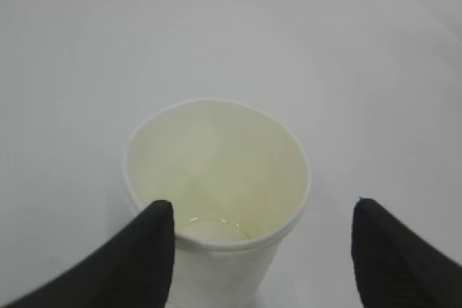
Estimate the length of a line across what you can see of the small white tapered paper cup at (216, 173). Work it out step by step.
True size ≈ 9.6 cm
Opposite edges: (195, 101), (254, 298)
Apparent size = √((254 − 195)² + (298 − 101)²) = 206 px
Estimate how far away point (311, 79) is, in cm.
34.8
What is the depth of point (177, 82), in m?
0.321
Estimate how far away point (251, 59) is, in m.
0.362
